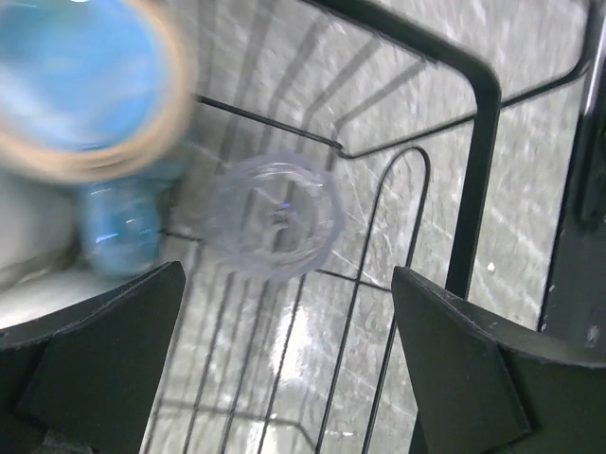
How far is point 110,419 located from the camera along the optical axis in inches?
3.70

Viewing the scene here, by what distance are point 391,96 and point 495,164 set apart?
128 mm

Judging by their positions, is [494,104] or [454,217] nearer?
[494,104]

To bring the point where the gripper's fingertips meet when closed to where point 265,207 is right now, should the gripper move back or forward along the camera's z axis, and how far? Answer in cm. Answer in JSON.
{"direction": "forward", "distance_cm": 3.8}

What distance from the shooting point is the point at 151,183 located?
0.190 meters

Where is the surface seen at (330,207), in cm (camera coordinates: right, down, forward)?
(1.5, -1.2, 19.7)

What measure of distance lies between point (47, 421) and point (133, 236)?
10.7 cm

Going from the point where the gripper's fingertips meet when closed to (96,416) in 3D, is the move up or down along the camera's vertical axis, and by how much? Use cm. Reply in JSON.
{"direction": "down", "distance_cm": 2.7}

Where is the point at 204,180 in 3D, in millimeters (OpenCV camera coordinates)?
(-74, -38, 285)

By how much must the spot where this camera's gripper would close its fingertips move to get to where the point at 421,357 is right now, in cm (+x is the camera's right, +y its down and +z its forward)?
(4.3, 2.2, -3.6)

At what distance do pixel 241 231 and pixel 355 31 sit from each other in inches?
9.15

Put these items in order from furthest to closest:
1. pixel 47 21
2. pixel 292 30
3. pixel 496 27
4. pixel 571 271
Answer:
pixel 571 271, pixel 496 27, pixel 292 30, pixel 47 21

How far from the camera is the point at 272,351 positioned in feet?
0.986

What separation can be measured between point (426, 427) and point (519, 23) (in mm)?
416

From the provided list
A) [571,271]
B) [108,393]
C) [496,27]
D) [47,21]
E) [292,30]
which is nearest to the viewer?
[108,393]

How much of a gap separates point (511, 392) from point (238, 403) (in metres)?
0.267

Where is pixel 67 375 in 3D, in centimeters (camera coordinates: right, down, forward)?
(-4.9, 3.1, 7.7)

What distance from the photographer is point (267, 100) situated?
0.978ft

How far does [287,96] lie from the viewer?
30.3 cm

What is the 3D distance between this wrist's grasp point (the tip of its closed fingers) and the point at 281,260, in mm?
41

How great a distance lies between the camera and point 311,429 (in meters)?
0.311

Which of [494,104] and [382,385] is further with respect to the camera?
[382,385]

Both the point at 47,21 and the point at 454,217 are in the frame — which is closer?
the point at 47,21

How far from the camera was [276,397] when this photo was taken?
302mm

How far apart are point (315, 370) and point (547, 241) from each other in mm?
276

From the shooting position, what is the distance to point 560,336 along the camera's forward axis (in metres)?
0.383

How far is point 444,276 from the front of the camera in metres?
0.346
